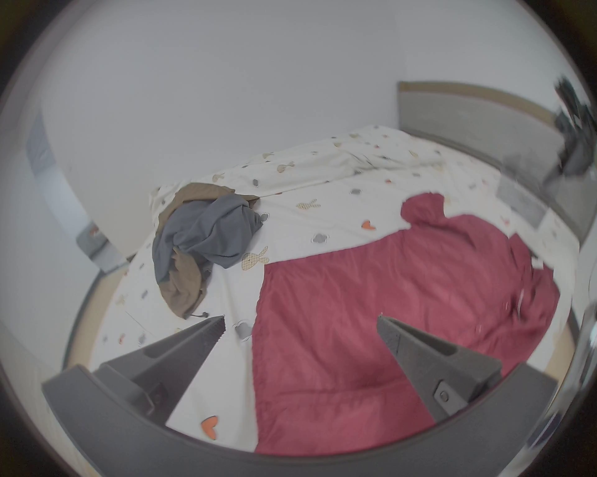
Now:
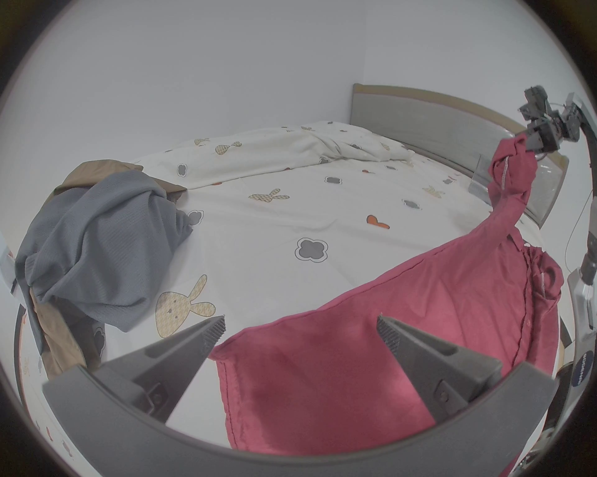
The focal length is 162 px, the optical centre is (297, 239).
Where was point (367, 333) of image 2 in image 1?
[326, 277]
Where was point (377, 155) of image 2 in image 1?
[405, 163]
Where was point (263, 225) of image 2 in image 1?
[300, 224]
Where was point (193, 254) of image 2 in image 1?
[262, 237]
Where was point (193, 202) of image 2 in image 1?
[263, 206]
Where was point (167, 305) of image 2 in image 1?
[248, 258]
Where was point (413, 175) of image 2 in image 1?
[435, 182]
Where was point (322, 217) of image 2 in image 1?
[334, 220]
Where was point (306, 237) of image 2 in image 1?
[320, 232]
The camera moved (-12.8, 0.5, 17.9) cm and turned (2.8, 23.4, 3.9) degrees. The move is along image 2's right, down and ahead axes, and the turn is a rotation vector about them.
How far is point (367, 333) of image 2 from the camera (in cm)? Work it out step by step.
In image 1: (326, 277)
Lens distortion: too large to triangulate
Depth ≈ 12.6 cm
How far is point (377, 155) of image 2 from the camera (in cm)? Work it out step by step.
In image 1: (405, 163)
Lens distortion: too large to triangulate
Depth ≈ 51.7 cm
